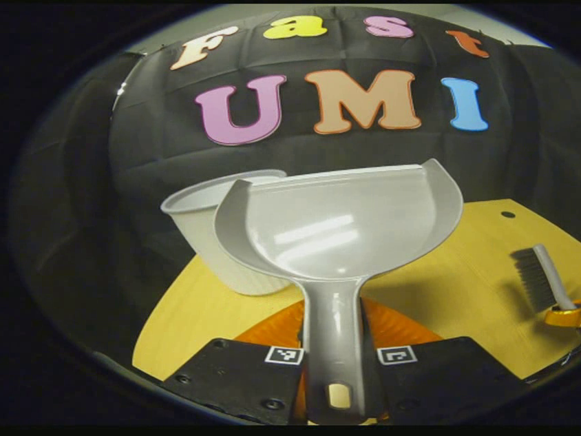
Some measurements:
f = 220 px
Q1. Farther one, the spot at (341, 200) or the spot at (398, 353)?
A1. spot at (341, 200)

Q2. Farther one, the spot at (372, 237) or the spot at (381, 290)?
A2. spot at (381, 290)

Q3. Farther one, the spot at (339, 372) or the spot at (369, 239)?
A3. spot at (369, 239)

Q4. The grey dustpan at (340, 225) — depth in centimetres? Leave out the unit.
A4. 19

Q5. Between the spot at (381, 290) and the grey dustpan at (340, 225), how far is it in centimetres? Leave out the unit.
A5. 28

